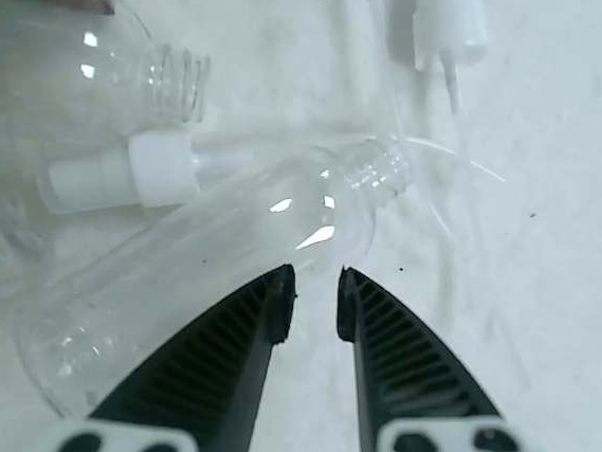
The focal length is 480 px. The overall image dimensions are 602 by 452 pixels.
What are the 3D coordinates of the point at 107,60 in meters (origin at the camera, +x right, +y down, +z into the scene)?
(-0.064, -0.055, 0.163)

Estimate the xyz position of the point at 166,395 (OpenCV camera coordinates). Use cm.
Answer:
(-2.5, 3.1, 9.0)

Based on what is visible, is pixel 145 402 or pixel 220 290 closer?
pixel 145 402

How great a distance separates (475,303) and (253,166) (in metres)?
0.099

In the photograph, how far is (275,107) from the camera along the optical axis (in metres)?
0.171

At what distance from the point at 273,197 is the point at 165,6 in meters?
0.074

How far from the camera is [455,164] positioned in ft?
0.594

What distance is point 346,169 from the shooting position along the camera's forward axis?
175 mm

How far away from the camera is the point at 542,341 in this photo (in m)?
0.186

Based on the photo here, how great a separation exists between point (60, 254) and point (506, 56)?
17.6cm

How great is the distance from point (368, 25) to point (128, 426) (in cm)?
15.2

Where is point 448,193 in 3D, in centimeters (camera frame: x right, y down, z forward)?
(5.6, -1.3, 18.1)

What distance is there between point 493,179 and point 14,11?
176mm

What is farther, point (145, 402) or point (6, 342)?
point (6, 342)

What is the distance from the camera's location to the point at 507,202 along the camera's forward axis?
0.184 meters

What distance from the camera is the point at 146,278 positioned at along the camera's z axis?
16.2cm

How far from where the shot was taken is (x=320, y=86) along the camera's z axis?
0.173 meters

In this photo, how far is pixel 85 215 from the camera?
16.2 cm

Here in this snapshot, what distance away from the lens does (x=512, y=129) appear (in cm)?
18.4
